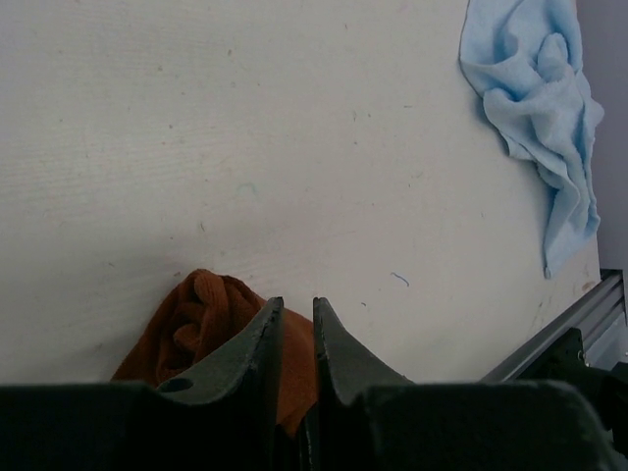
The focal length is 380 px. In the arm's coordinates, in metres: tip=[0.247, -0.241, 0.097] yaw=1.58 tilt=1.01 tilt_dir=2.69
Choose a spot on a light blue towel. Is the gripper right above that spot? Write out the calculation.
Light blue towel: at (520, 71)
Where the gripper would land: (223, 284)
Error right in the image: about 0.273 m
Error up in the image: about 0.183 m
Image right, in the arm's axes = (cos(yaw), sin(yaw)) = (cos(1.58), sin(1.58)) = (-0.009, 1.000)
Image up, in the arm's axes = (-sin(yaw), cos(yaw)) = (-1.000, -0.009)
Move = error right * image right + error up * image up = 0.273 * (-0.009, 1.000) + 0.183 * (-1.000, -0.009) = (-0.185, 0.271) m
Goal = tip + move = (0.247, -0.241) + (-0.185, 0.271) = (0.062, 0.030) m
Length of the move = sqrt((-0.185)^2 + 0.271^2) = 0.328 m
Lined up (within 0.02 m)? 0.328 >= 0.02, so no
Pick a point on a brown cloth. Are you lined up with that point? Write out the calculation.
Brown cloth: at (210, 306)
Where the gripper would land: (223, 284)
Error right in the image: about -0.019 m
Error up in the image: about -0.006 m
Image right, in the arm's axes = (cos(yaw), sin(yaw)) = (cos(1.58), sin(1.58)) = (-0.009, 1.000)
Image up, in the arm's axes = (-sin(yaw), cos(yaw)) = (-1.000, -0.009)
Move = error right * image right + error up * image up = -0.019 * (-0.009, 1.000) + (-0.006) * (-1.000, -0.009) = (0.006, -0.019) m
Goal = tip + move = (0.247, -0.241) + (0.006, -0.019) = (0.253, -0.260) m
Length of the move = sqrt(0.006^2 + (-0.019)^2) = 0.01992 m
Lined up (within 0.02 m)? 0.01992 < 0.02, so yes
